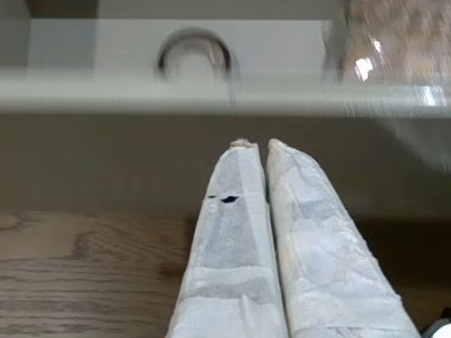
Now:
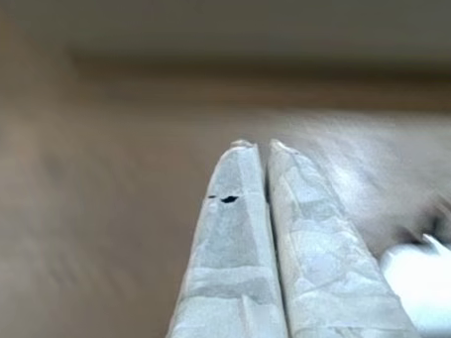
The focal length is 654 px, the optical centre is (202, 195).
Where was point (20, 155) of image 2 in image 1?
[51, 245]
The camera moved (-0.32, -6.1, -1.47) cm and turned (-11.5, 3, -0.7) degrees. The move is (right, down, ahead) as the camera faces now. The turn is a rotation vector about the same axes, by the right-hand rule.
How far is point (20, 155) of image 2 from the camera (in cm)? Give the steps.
Same point in image 1: (51, 245)
Lens distortion: small
Without the rotation = (51, 245) rotated by (11.5, -3, 0.7) degrees = (14, 111)
Disparity in y = 111 - 155 = -44 px
Pixels from centre = 111 - 195 = -84 px
Depth = (focal length * move down - pixels from centre * move ahead) / disparity = (654 * (-6.1) - (-84) * (-1.47)) / (-44) = (-3989.4 - 123.48) / (-44) = -4112.88 / (-44) = 93.5 cm
